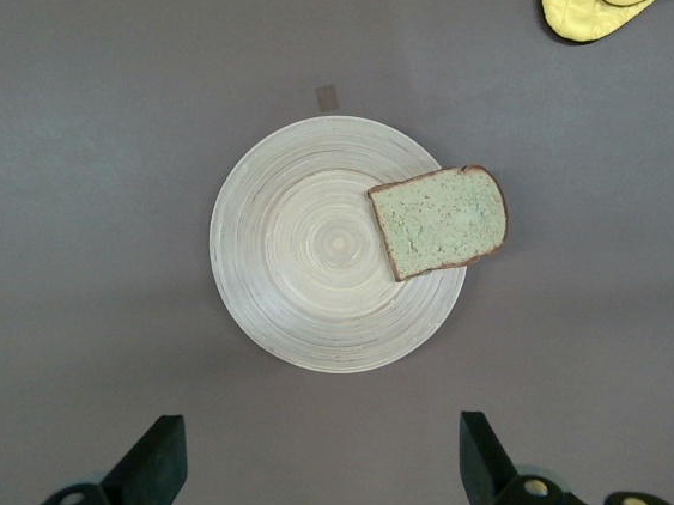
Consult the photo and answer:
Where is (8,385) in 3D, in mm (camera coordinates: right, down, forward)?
(-429, 175, 622)

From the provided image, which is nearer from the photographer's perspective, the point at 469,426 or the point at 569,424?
the point at 469,426

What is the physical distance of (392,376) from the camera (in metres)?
0.599

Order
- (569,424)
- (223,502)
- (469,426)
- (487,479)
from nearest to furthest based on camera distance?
(487,479), (469,426), (569,424), (223,502)

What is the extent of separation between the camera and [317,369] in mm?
563

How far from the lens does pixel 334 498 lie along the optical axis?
0.624m

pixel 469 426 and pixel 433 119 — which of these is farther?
pixel 433 119

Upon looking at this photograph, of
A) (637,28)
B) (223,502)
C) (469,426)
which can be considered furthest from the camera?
(223,502)

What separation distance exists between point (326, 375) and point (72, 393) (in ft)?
1.098

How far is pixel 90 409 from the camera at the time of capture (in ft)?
2.041

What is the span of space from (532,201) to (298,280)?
0.302 meters

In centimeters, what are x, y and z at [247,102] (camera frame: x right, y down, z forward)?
(-10.7, -18.1, 55.8)

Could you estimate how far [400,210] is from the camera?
52.9 centimetres

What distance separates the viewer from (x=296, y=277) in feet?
1.889

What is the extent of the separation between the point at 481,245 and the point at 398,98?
0.662 ft

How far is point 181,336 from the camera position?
0.604 metres

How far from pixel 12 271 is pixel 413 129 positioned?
1.750ft

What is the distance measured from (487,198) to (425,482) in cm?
38.9

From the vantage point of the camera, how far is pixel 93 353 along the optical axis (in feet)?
2.003

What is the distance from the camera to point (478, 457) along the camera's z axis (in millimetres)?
122

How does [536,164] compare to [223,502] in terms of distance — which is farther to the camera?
[223,502]

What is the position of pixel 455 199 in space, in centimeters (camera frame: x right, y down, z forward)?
(13.0, -5.8, 50.3)

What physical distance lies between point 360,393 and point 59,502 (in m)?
0.522
